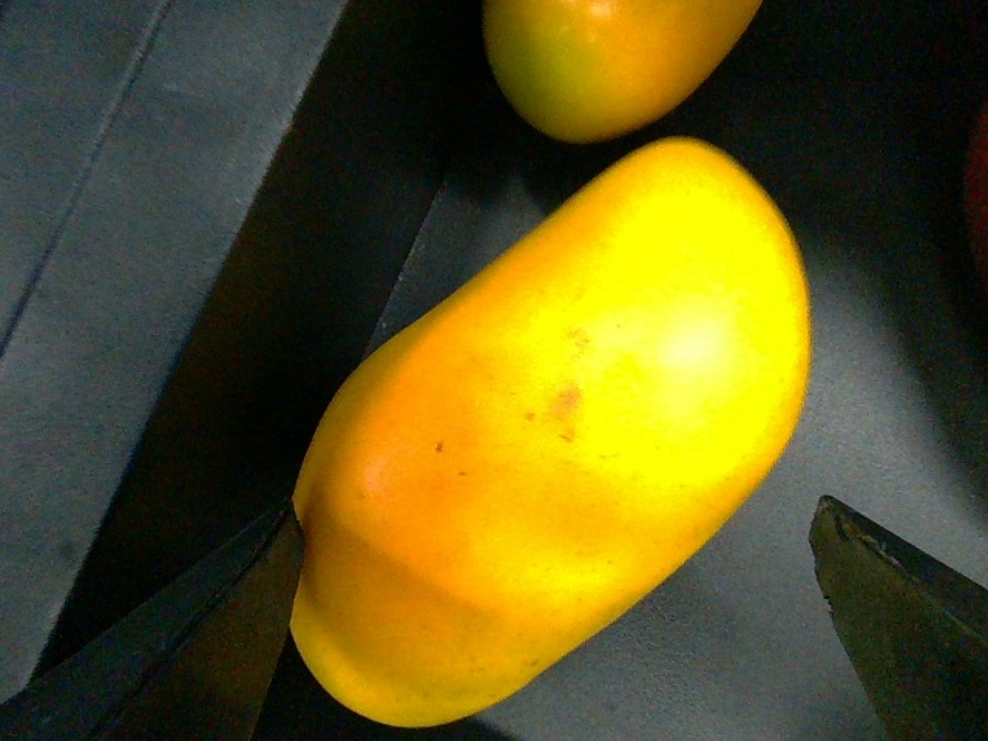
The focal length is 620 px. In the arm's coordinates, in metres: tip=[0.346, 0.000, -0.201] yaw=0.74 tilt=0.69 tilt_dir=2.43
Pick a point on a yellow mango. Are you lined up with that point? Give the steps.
Yellow mango: pixel (530, 456)
Where the gripper would land if it went straight down: (542, 515)
Gap right in the picture ≈ -0.002 m
Gap up in the picture ≈ 0.008 m
Picture right, in the arm's axes = (cos(yaw), sin(yaw)) = (cos(0.74), sin(0.74)) = (0.738, 0.674)
Picture up, in the arm's axes = (-sin(yaw), cos(yaw)) = (-0.674, 0.738)
Move = gap right · picture right + gap up · picture up = -0.002 · (0.738, 0.674) + 0.008 · (-0.674, 0.738) = (-0.007, 0.005) m
Goal = tip + move = (0.346, 0.000) + (-0.007, 0.005) = (0.339, 0.005) m
Length of the move = √((-0.007)² + 0.005²) = 0.009 m
Lined up (within 0.02 m)? 0.009 < 0.02, so yes
